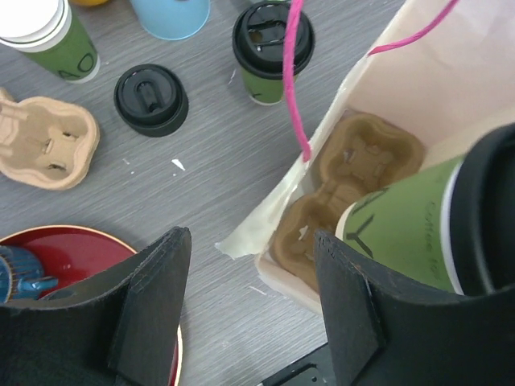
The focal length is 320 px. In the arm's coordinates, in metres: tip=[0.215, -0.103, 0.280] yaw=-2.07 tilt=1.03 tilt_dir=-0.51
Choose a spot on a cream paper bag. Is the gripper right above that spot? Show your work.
Cream paper bag: pixel (444, 88)
Going straight down, the gripper lands at: (250, 234)
Offset right in the picture ~ 0.163 m
Offset up in the picture ~ 0.123 m
Picture right, in the arm's axes = (cos(yaw), sin(yaw)) = (cos(-2.07), sin(-2.07)) = (-0.479, -0.878)
Picture up, in the arm's axes = (-sin(yaw), cos(yaw)) = (0.878, -0.479)
Move = offset right * picture right + offset up * picture up = 0.163 * (-0.479, -0.878) + 0.123 * (0.878, -0.479) = (0.030, -0.202) m
Goal = tip + move = (0.215, -0.103) + (0.030, -0.202) = (0.245, -0.305) m
Length of the move = sqrt(0.030**2 + (-0.202)**2) = 0.204 m
Lined up (within 0.02 m)? 0.204 >= 0.02, so no
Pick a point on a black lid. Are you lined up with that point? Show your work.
Black lid: pixel (150, 98)
Going straight down, the gripper lands at: (250, 234)
Offset right in the picture ~ -0.123 m
Offset up in the picture ~ 0.175 m
Picture right, in the arm's axes = (cos(yaw), sin(yaw)) = (cos(-2.07), sin(-2.07)) = (-0.479, -0.878)
Picture up, in the arm's axes = (-sin(yaw), cos(yaw)) = (0.878, -0.479)
Move = offset right * picture right + offset up * picture up = -0.123 * (-0.479, -0.878) + 0.175 * (0.878, -0.479) = (0.213, 0.024) m
Goal = tip + move = (0.215, -0.103) + (0.213, 0.024) = (0.428, -0.079) m
Length of the move = sqrt(0.213**2 + 0.024**2) = 0.214 m
Lined up (within 0.02 m)? 0.214 >= 0.02, so no
